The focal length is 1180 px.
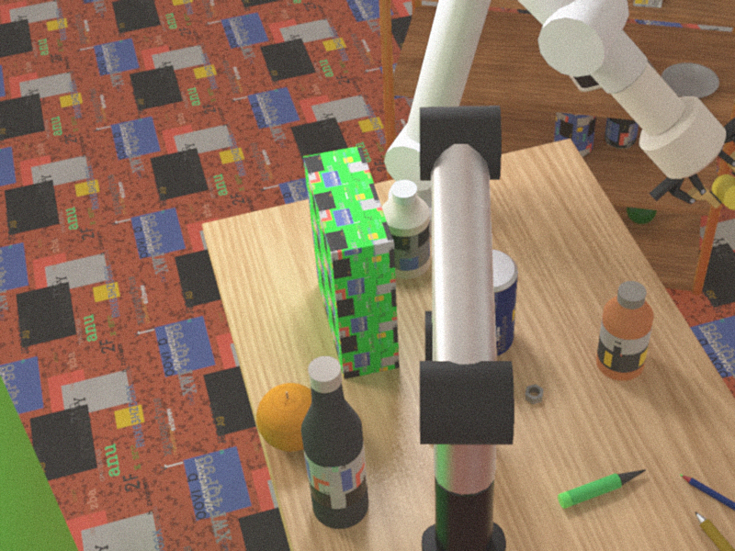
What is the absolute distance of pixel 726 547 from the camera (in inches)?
46.73

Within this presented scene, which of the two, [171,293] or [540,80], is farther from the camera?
[171,293]

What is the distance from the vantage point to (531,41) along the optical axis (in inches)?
93.76

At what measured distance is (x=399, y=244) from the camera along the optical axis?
1.431 metres

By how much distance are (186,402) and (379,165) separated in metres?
0.797

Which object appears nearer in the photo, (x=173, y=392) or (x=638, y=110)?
(x=638, y=110)

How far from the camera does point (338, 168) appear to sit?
1305 millimetres

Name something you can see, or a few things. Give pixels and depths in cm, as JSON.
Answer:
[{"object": "marker", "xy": [595, 488], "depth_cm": 123.7}, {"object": "bottle", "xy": [625, 332], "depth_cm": 128.9}, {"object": "box", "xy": [354, 261], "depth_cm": 123.2}]

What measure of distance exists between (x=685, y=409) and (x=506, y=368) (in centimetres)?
57.1

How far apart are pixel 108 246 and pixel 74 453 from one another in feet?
1.857

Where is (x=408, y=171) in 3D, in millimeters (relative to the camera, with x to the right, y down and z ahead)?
(50, -128, 1455)

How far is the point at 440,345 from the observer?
844 millimetres

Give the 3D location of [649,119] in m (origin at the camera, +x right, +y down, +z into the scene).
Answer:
(0.293, -0.162, 1.234)

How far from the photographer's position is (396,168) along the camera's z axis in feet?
4.795

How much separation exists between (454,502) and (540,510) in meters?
0.398

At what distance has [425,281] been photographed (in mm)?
1469

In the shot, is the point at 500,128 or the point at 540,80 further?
the point at 540,80

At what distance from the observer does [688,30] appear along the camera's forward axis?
238.1 cm
